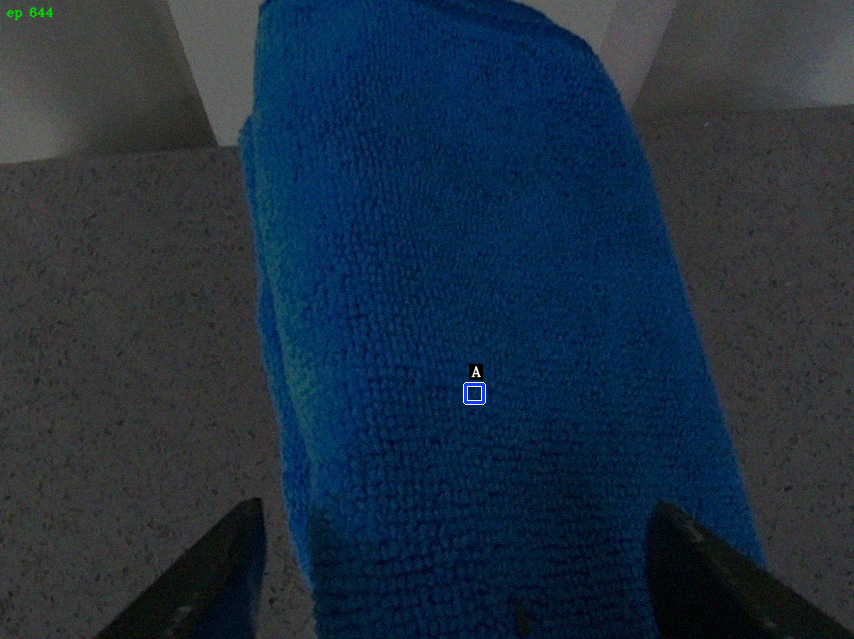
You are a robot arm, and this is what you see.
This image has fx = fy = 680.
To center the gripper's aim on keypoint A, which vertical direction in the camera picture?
Up, in the image.
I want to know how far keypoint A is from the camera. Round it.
Depth: 4 inches.
